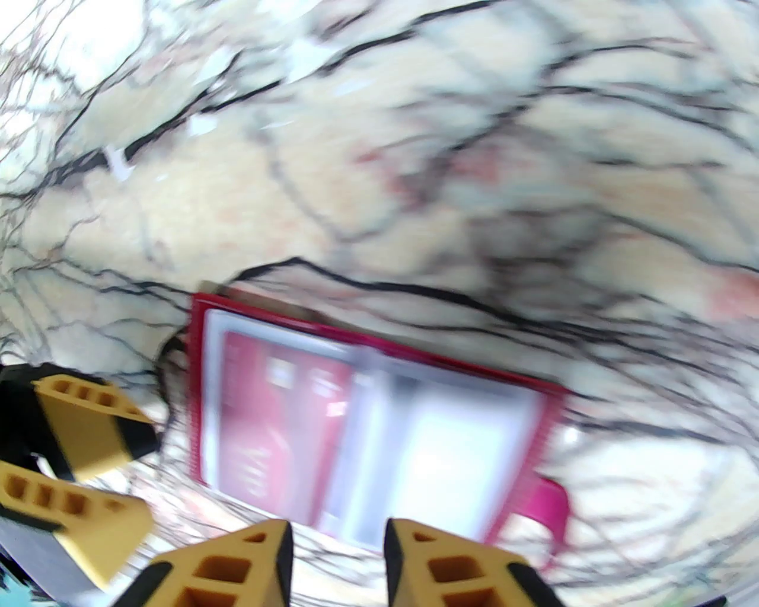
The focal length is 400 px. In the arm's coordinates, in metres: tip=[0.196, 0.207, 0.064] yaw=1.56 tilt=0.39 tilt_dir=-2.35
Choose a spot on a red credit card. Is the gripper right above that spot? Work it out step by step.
Red credit card: at (283, 397)
Where the gripper would land: (392, 409)
Error right in the picture: about -0.043 m
Error up in the picture: about 0.000 m
Picture right, in the arm's axes = (cos(yaw), sin(yaw)) = (cos(1.56), sin(1.56)) = (0.011, 1.000)
Picture up, in the arm's axes = (-sin(yaw), cos(yaw)) = (-1.000, 0.011)
Move = error right * picture right + error up * picture up = -0.043 * (0.011, 1.000) + 0.000 * (-1.000, 0.011) = (0.000, -0.043) m
Goal = tip + move = (0.196, 0.207) + (0.000, -0.043) = (0.196, 0.164) m
Distance to move = sqrt(0.000^2 + (-0.043)^2) = 0.043 m
Lined up (within 0.02 m)? 0.043 >= 0.02, so no
